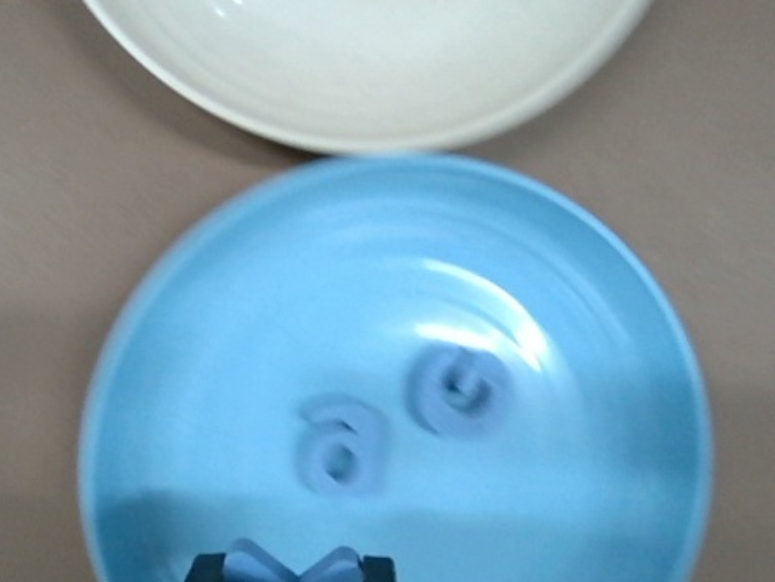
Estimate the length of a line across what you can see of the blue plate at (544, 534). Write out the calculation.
True size ≈ 18.8 cm
Edge pixels: (99, 361), (710, 447)
Apparent size = √((710 − 99)² + (447 − 361)²) = 617 px
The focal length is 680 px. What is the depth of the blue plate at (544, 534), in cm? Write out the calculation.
Depth = focal length × true size ÷ apparent size = 680 × 18.8 ÷ 617 = 20.7 cm
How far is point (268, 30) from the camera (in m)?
0.207
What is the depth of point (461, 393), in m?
0.220
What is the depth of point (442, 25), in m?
0.211
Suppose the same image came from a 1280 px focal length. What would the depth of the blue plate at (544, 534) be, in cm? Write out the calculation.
Depth = focal length × true size ÷ apparent size = 1280 × 18.8 ÷ 617 = 39.0 cm
